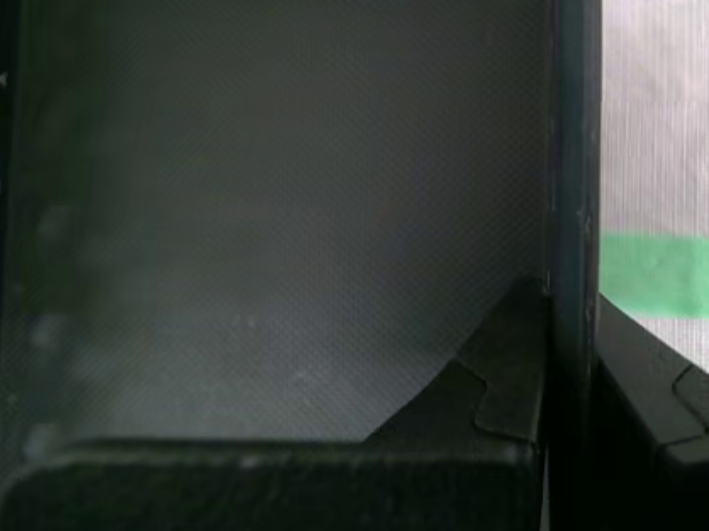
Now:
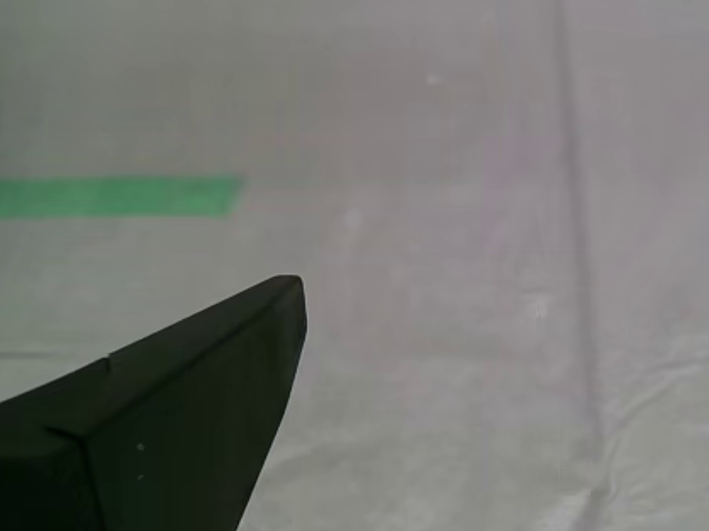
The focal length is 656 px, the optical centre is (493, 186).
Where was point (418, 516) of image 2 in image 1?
out of view
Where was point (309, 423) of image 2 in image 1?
out of view
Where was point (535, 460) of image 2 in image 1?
out of view
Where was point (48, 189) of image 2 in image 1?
out of view
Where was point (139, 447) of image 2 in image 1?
on the gripper
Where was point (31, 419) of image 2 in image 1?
on the gripper
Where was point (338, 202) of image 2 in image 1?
out of view
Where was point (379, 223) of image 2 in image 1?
out of view
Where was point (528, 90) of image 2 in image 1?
out of view
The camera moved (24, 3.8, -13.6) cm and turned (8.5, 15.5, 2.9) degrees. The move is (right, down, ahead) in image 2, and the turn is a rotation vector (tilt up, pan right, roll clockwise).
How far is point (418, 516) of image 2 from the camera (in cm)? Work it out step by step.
Match in image 1: out of view, so can't triangulate
Estimated depth ~ 27.0 cm
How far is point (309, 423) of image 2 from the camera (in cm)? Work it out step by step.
Match in image 1: out of view, so can't triangulate
Estimated depth ~ 27.6 cm
